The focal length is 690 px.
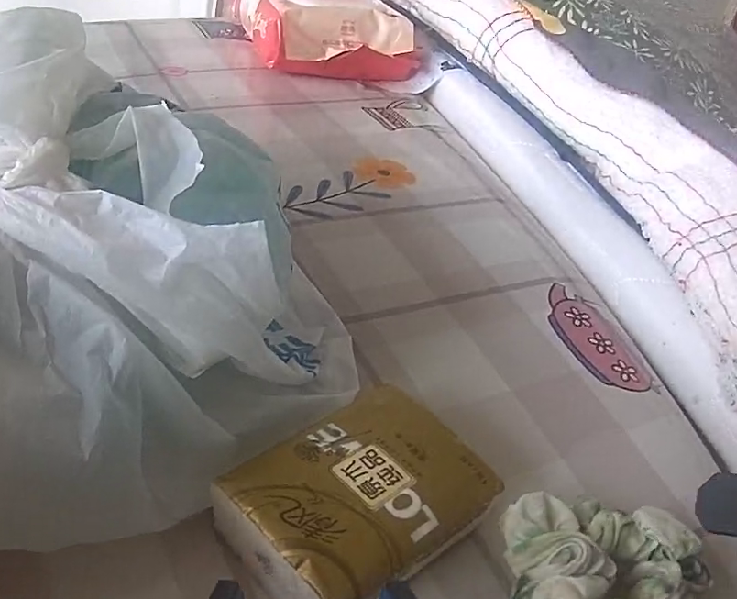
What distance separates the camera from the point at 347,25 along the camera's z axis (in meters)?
0.494

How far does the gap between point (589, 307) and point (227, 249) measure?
224 mm

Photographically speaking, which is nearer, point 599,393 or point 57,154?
point 57,154

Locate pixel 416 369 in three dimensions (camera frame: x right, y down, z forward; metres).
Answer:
(0.020, 0.028, 0.278)

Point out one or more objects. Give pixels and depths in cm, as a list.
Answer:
- knotted white plastic bag [14, 326]: 16.2 cm
- gold tissue pack [362, 500]: 17.4 cm
- rolled white blanket [628, 179]: 39.3 cm
- green-and-white scrunchie [610, 573]: 17.8 cm
- red tissue pack [325, 27]: 48.8 cm
- checked sheet [490, 326]: 31.1 cm

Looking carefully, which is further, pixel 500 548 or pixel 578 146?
pixel 578 146

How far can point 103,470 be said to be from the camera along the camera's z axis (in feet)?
0.529

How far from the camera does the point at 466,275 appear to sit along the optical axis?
0.338 m

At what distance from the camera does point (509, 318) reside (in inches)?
12.56

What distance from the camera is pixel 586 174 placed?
0.420m

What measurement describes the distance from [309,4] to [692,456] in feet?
1.342

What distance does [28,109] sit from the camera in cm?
18.1

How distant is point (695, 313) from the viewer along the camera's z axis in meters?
0.323

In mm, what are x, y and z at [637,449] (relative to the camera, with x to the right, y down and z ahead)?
(115, 59, 270)

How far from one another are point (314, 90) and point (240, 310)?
34.8 cm

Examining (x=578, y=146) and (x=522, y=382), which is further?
(x=578, y=146)

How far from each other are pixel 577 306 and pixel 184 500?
0.756ft

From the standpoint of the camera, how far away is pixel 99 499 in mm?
163
